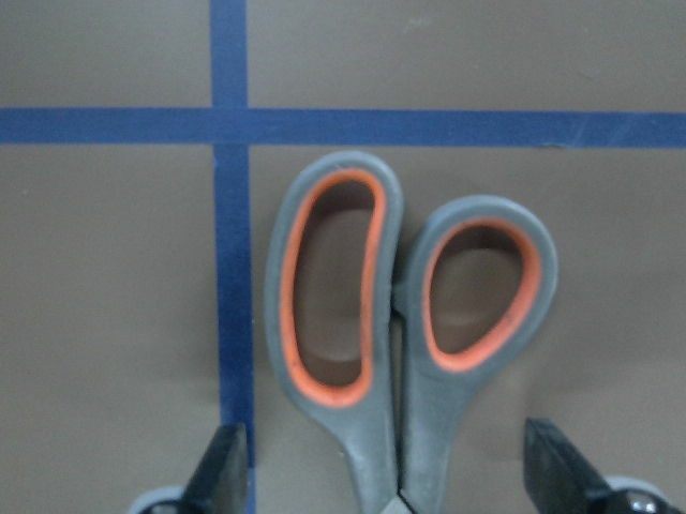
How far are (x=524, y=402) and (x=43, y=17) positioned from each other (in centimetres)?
17.5

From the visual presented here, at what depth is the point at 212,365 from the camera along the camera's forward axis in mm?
145

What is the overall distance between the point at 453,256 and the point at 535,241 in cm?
2.2

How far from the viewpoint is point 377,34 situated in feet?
0.45

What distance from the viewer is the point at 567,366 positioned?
147mm

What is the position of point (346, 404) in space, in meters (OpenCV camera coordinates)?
(0.001, 0.040, 0.136)

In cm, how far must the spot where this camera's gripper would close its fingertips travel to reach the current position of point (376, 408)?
3.0

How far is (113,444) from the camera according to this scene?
147mm

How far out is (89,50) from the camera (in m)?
0.14

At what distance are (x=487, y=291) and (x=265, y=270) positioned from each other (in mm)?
65

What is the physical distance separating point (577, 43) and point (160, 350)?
0.15 meters

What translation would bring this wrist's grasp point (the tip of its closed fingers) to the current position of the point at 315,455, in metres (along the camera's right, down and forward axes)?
(-0.021, 0.001, -0.011)

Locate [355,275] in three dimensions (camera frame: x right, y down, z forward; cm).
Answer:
(0.3, 0.5, 14.4)

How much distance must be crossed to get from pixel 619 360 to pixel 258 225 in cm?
11.3

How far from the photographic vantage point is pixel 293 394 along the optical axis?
13.7 centimetres

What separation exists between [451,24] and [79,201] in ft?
0.38

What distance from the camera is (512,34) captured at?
13.9 centimetres

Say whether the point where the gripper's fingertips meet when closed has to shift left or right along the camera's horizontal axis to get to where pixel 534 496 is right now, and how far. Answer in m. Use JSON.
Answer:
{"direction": "right", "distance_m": 0.042}

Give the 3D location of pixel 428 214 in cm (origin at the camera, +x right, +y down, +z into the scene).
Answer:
(2.4, -1.3, 14.3)

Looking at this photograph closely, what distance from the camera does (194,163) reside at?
0.14 metres

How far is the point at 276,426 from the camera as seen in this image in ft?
0.48
